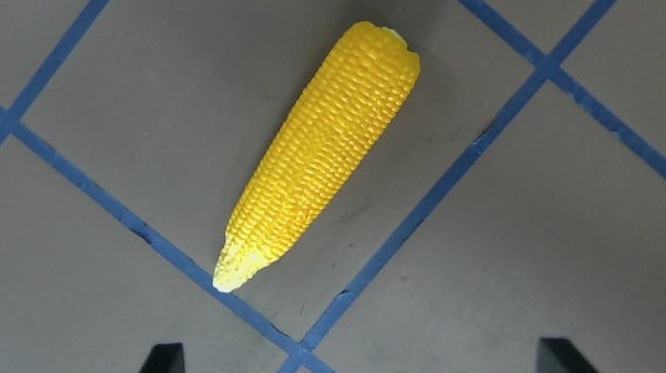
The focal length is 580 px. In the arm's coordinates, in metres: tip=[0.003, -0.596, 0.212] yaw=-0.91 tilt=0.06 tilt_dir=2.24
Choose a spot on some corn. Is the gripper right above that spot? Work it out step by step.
Corn: pixel (366, 76)
Going straight down, the gripper lands at: (349, 203)
Error right in the picture ≈ 0.009 m
Error up in the picture ≈ 0.079 m
Picture right, in the arm's axes = (cos(yaw), sin(yaw)) = (cos(-0.91), sin(-0.91)) = (0.614, -0.790)
Picture up, in the arm's axes = (-sin(yaw), cos(yaw)) = (0.790, 0.614)
Move = error right * picture right + error up * picture up = 0.009 * (0.614, -0.790) + 0.079 * (0.790, 0.614) = (0.068, 0.041) m
Target = tip + move = (0.003, -0.596) + (0.068, 0.041) = (0.071, -0.555) m
Distance to move = sqrt(0.068^2 + 0.041^2) = 0.079 m
Lined up (within 0.02 m)? 0.079 >= 0.02, so no
